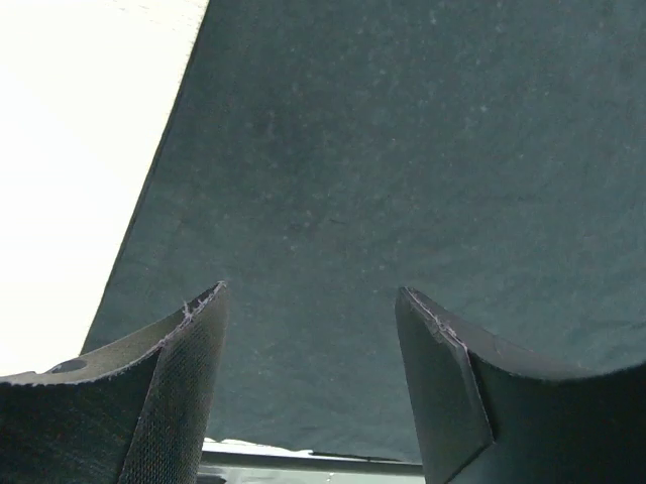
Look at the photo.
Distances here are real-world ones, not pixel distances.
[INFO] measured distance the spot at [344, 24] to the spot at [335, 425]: 273 mm.
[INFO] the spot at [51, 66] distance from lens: 180 mm.
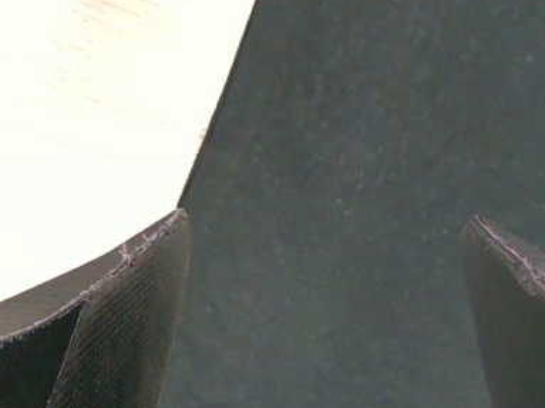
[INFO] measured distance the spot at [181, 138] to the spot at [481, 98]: 174 mm.
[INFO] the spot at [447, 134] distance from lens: 317 mm.
